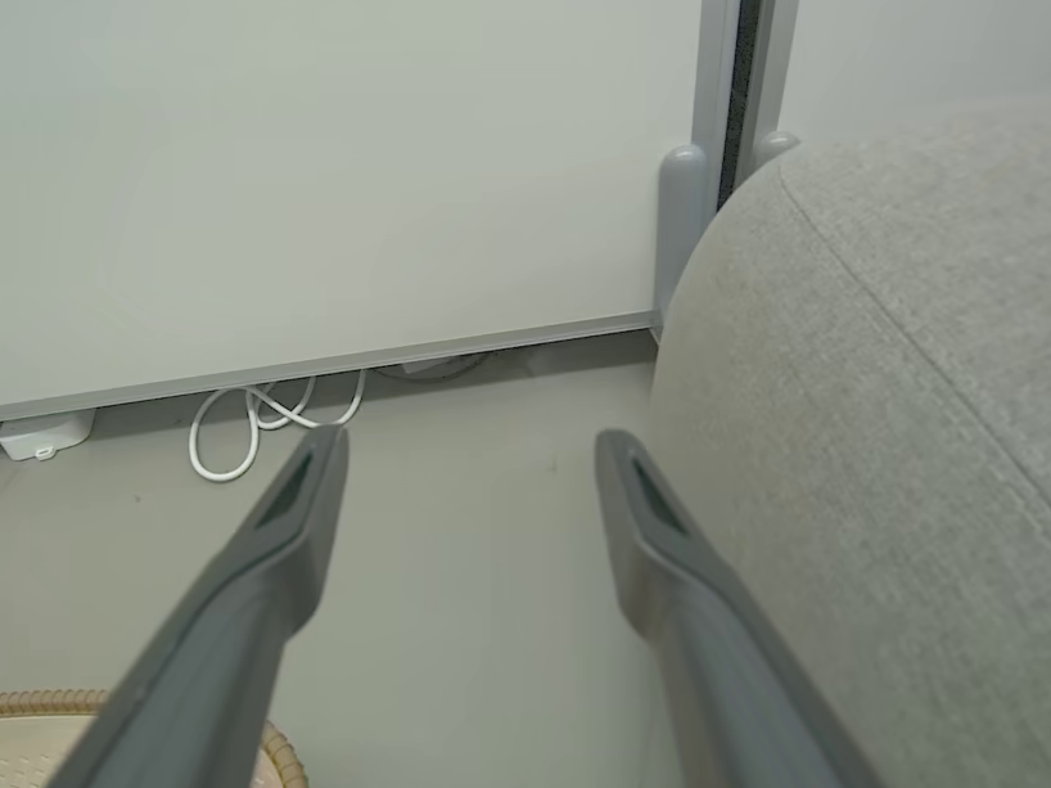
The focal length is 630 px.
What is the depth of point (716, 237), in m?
0.297
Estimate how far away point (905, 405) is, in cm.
16.2
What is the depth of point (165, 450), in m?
0.698
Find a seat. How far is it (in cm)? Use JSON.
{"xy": [1007, 408], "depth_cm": 14.1}
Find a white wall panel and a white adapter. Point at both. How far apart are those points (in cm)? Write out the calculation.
White wall panel: at (175, 149), depth: about 50.5 cm
White adapter: at (44, 436), depth: about 70.9 cm
Offset across the image: about 34.7 cm
Depth offset = 70.9 - 50.5 = 20.4 cm
Straight-line distance = sqrt(offset across the image^2 + depth offset^2) = sqrt(34.7^2 + 20.4^2) = 40.3 cm
